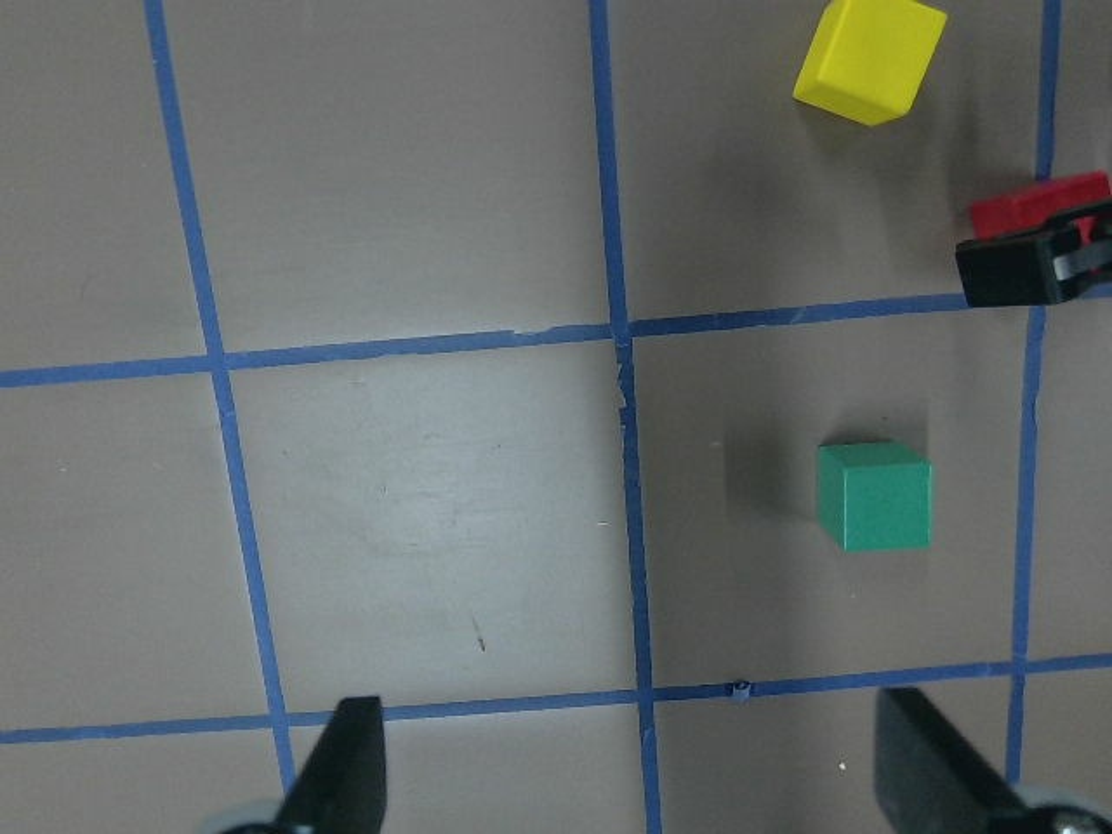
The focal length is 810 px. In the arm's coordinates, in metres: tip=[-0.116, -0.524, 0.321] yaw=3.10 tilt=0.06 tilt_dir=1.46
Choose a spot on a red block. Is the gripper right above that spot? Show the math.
Red block: pixel (1020, 209)
Going straight down, the gripper lands at: (587, 420)
Offset right in the picture: about 0.220 m
Offset up in the picture: about 0.114 m
Picture right, in the arm's axes = (cos(yaw), sin(yaw)) = (cos(3.10), sin(3.10)) = (-0.999, 0.042)
Picture up, in the arm's axes = (-sin(yaw), cos(yaw)) = (-0.042, -0.999)
Move = offset right * picture right + offset up * picture up = 0.220 * (-0.999, 0.042) + 0.114 * (-0.042, -0.999) = (-0.225, -0.105) m
New position = tip + move = (-0.116, -0.524) + (-0.225, -0.105) = (-0.341, -0.629) m
Distance to move = sqrt((-0.225)^2 + (-0.105)^2) = 0.248 m
Lined up (within 0.02 m)? 0.248 >= 0.02, so no
